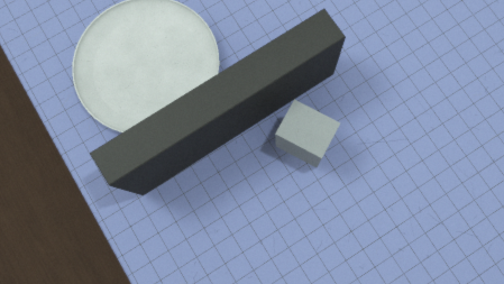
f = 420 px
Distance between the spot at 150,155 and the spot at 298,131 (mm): 129
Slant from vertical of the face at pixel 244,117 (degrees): 0
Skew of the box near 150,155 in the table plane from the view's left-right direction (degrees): 33
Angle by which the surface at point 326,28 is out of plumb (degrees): 90
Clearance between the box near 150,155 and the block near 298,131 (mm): 14
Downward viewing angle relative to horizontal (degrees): 77
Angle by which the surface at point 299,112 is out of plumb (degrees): 90
